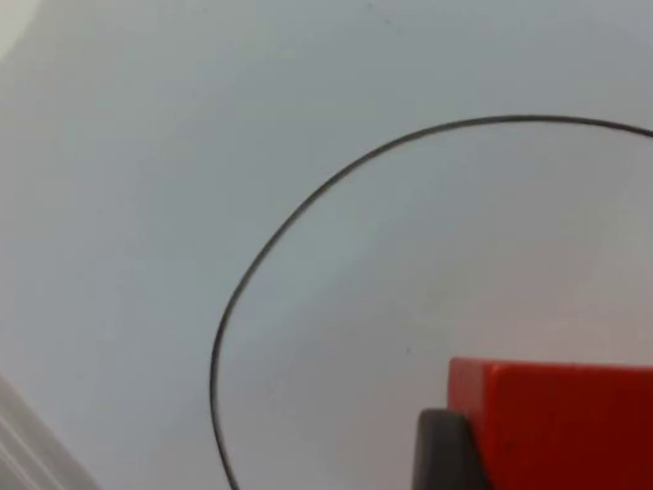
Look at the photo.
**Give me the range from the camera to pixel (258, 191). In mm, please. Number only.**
170

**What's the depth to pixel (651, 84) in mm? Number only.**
164

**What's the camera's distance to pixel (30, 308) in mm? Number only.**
171

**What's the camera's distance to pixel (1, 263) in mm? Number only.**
174

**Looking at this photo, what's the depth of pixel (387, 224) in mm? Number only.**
165

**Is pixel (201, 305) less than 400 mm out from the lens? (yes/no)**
Yes

